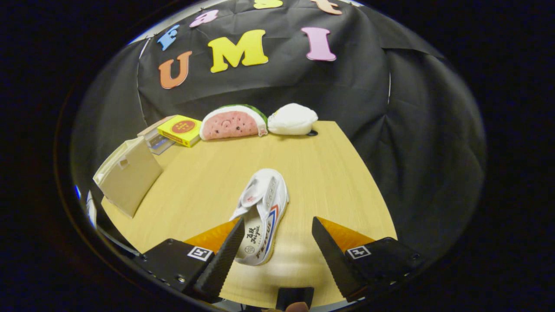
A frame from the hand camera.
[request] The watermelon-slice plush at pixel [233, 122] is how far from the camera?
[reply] The depth is 51.6 cm.
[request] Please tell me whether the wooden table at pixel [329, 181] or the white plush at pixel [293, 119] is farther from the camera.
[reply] The white plush, by depth.
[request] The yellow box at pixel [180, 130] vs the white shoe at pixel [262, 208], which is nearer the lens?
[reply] The white shoe, it seems.
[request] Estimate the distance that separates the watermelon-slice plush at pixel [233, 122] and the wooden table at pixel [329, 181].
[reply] roughly 42.8 cm
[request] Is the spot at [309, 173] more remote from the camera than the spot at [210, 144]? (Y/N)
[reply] N
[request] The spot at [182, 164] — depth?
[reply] It's roughly 43.0 cm from the lens.
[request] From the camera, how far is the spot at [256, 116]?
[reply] Approximately 52.9 cm.
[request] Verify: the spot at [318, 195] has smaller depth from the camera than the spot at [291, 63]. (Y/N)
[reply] Y
